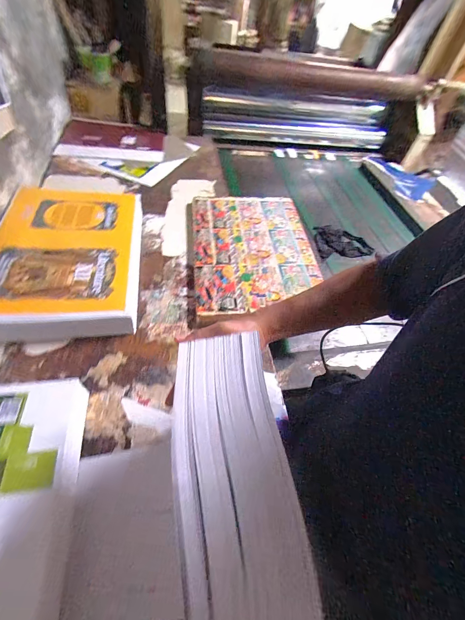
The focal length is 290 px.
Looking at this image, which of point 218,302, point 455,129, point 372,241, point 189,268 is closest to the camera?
point 218,302

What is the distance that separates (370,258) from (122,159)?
998 mm

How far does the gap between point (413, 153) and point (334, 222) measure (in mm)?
780

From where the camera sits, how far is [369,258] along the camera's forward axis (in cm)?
103.7

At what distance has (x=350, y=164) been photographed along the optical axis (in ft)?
5.168

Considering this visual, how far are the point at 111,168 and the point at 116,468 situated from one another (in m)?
1.004

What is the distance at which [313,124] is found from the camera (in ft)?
5.020

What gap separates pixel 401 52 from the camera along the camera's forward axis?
54.34 inches

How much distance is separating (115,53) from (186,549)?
73.01 inches

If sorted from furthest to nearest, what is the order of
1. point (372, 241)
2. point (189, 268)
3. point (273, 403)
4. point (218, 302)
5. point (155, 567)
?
point (372, 241)
point (189, 268)
point (218, 302)
point (273, 403)
point (155, 567)

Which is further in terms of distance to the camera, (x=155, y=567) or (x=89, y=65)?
(x=89, y=65)

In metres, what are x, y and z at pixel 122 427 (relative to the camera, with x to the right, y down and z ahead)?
(-0.195, 0.208, 0.508)

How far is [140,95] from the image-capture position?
1.421 meters

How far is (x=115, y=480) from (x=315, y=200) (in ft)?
3.936

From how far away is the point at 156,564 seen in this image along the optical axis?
40.8cm

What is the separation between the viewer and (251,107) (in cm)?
142.8

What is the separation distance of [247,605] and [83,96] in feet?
5.873

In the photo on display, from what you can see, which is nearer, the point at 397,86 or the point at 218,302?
the point at 218,302

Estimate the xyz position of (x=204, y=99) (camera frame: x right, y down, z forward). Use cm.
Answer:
(-13.9, -104.9, 143.0)

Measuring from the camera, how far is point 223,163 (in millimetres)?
1470

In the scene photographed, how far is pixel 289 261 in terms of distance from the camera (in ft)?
2.580

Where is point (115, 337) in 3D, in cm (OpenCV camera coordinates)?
(-25.0, 5.9, 61.2)

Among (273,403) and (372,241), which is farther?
(372,241)
